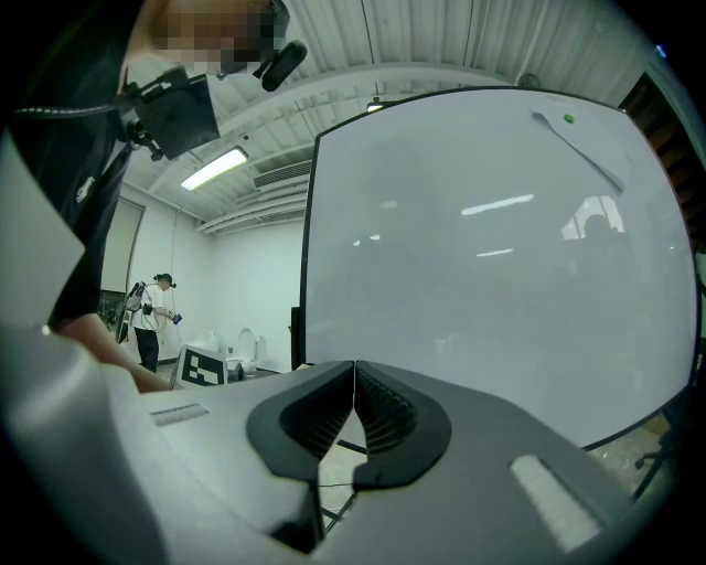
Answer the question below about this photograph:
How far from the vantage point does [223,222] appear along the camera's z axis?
7.658ft

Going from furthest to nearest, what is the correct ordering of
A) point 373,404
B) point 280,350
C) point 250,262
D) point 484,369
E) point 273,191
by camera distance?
1. point 250,262
2. point 280,350
3. point 273,191
4. point 484,369
5. point 373,404

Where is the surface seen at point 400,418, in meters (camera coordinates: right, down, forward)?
(0.020, 0.062, 0.060)

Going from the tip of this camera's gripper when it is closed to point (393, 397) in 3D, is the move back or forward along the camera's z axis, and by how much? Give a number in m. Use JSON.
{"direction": "back", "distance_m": 0.039}

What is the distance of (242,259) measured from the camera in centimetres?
260.5

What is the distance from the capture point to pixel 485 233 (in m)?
0.232

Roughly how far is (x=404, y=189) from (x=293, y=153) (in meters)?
1.926

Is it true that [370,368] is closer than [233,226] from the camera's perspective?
Yes

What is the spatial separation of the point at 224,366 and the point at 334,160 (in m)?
0.510

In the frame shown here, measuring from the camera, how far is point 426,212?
283 mm

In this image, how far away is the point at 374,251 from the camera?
1.049 feet

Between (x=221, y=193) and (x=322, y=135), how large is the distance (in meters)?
2.692

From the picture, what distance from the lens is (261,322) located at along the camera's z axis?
240.6 centimetres

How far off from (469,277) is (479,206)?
128 millimetres

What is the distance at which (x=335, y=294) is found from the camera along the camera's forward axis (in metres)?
0.345

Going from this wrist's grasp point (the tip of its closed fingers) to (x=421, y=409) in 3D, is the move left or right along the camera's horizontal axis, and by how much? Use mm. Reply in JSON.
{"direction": "right", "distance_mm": 32}

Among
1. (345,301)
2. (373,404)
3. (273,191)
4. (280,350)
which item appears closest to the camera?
(373,404)

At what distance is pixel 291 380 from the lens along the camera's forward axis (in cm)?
7.4

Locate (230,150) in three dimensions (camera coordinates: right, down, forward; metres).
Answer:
(-1.218, -1.243, 1.132)

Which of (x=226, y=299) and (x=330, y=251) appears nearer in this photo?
(x=330, y=251)

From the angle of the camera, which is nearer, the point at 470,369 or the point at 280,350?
the point at 470,369

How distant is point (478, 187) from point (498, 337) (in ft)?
0.854

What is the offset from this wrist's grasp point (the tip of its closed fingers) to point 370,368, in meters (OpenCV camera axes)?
(0.015, 0.001, -0.012)

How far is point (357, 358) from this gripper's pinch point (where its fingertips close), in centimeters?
22.3

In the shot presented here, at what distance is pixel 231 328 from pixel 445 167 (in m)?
3.506

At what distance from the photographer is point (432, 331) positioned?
256mm

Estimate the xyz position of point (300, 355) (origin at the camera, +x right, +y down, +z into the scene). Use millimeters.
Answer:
(-131, 179, 361)
